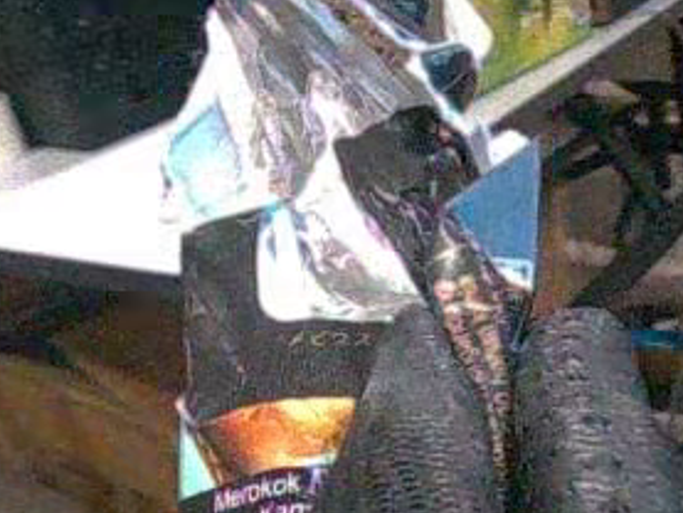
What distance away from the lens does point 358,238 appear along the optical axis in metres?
0.124

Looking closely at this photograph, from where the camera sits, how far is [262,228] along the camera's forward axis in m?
0.127

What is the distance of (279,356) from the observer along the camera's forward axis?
0.117m

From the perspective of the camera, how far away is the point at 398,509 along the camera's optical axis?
0.064 m

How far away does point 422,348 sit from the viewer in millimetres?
83

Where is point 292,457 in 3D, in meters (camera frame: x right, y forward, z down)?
(-0.005, 0.110, 0.022)

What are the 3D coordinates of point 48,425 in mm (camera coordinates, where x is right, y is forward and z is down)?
(-271, 947, 159)

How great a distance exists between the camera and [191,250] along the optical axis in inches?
5.25

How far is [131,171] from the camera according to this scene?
771 mm

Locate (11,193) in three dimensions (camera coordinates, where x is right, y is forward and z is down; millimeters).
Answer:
(-248, 777, -47)

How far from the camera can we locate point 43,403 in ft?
3.074

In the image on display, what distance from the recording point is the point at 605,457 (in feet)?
0.237
